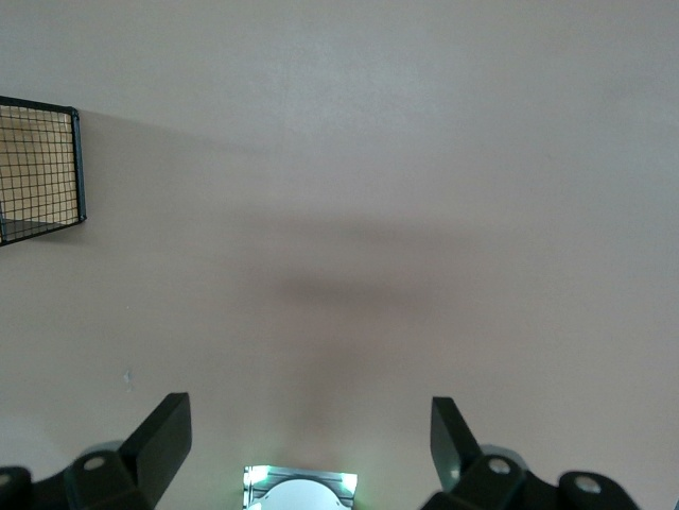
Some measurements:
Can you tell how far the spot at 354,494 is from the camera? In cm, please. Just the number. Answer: 72.7
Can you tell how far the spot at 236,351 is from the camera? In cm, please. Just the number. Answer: 65.0
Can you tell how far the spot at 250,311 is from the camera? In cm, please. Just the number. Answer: 63.1
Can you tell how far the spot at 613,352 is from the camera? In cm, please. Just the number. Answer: 64.8
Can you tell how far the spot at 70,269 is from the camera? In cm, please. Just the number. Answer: 61.5
